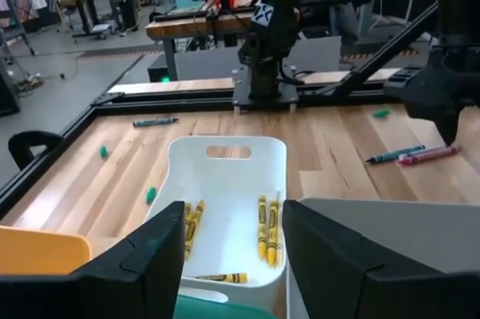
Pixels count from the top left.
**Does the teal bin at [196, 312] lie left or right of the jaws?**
Hmm, left.

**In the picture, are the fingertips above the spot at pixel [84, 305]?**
Yes.

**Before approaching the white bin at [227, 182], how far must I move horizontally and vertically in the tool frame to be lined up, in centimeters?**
The alignment correction needed for the white bin at [227, 182] in gripper coordinates is 1.2 centimeters to the right and 10.0 centimeters down.

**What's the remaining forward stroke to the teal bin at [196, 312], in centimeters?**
Estimated 7.4 centimeters.

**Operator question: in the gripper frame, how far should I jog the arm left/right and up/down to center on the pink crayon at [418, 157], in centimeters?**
Shift 28.2 centimeters to the right and 7.4 centimeters down.

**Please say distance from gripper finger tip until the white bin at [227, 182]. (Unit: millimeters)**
Looks like 284 millimeters.

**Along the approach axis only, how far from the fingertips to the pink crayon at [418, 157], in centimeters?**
29.1 centimeters in the pointing direction.

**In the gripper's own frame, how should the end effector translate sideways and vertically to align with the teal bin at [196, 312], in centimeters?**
The sideways and vertical offset from the gripper's axis to the teal bin at [196, 312] is 2.0 centimeters to the left and 12.6 centimeters down.

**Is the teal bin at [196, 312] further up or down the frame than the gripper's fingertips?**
The teal bin at [196, 312] is further down in the frame.

